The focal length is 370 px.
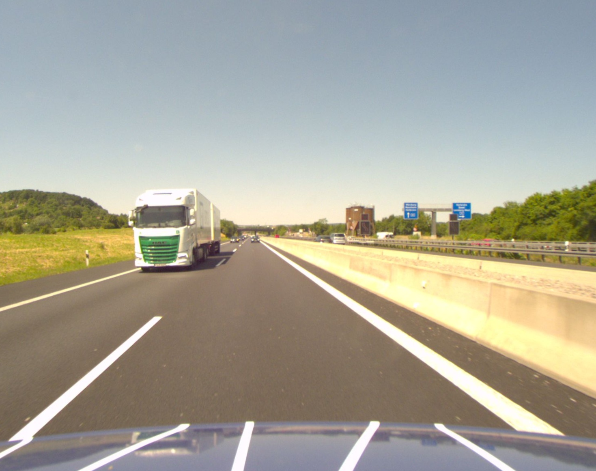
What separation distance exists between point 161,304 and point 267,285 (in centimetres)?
401

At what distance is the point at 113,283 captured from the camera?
1289 centimetres

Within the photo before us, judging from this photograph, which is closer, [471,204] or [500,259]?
[500,259]

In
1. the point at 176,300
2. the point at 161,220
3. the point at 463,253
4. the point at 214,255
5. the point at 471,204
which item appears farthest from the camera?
the point at 471,204

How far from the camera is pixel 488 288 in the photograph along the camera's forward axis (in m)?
7.17

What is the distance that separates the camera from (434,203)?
82.4 metres

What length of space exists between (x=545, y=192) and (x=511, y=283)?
9301 centimetres

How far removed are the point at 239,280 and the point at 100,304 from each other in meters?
5.50

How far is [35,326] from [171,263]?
358 inches

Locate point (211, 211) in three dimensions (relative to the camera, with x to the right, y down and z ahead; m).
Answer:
(-6.69, -1.75, 27.11)

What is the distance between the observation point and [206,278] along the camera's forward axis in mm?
14052

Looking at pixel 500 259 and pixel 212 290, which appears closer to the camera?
pixel 212 290

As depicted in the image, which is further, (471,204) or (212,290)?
(471,204)

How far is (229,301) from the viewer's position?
9.18 m

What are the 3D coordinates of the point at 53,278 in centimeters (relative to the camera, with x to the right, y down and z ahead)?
(-1084, 188, 1489)

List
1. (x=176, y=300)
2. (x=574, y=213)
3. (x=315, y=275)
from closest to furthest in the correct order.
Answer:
(x=176, y=300), (x=315, y=275), (x=574, y=213)

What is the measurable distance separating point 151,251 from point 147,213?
1707 millimetres

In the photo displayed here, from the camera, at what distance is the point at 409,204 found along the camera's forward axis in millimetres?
81132

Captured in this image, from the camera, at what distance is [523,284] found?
8.10 meters

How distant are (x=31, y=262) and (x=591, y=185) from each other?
76.9 metres

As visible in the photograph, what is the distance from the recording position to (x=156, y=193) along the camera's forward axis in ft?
57.8

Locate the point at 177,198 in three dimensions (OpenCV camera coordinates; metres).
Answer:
(-5.57, -1.68, 16.04)

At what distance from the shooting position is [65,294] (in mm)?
10383
